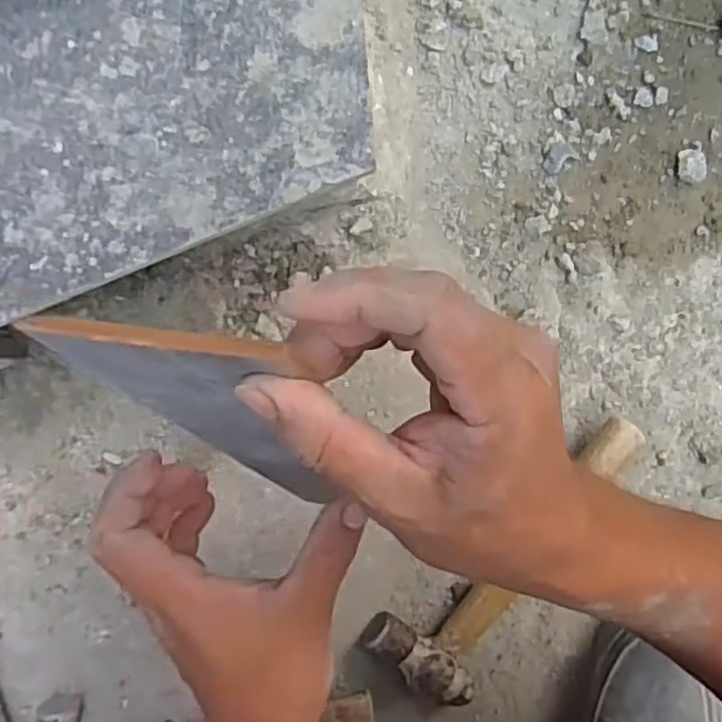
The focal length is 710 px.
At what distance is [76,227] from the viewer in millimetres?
398

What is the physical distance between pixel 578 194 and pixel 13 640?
52.0 cm

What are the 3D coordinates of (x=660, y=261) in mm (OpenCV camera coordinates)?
(248, -82, 554)

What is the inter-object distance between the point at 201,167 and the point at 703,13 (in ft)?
1.457

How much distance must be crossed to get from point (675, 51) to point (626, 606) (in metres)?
0.488

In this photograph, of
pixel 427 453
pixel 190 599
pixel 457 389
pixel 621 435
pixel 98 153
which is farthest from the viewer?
pixel 621 435

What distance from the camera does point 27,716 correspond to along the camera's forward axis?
532 millimetres

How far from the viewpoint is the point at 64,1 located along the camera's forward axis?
15.53 inches

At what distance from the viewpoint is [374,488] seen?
220 mm

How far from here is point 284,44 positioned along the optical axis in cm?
38.1

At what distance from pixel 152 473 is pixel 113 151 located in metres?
0.174

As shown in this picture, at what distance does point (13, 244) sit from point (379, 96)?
252mm

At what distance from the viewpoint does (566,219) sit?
0.555 metres

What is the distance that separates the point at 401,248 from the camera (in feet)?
1.721

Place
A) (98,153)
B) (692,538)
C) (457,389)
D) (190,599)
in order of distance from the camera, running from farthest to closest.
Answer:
(98,153)
(190,599)
(692,538)
(457,389)

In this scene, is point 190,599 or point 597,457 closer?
point 190,599

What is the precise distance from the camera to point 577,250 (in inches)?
21.84

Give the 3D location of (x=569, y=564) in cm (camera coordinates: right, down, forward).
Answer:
(7.2, 6.9, 23.9)

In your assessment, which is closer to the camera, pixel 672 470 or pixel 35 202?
pixel 35 202

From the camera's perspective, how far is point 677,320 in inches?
21.74

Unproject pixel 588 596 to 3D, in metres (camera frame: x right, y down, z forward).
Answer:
(0.081, 0.083, 0.246)

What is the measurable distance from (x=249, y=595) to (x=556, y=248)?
37.1cm

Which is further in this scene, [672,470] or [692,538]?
[672,470]
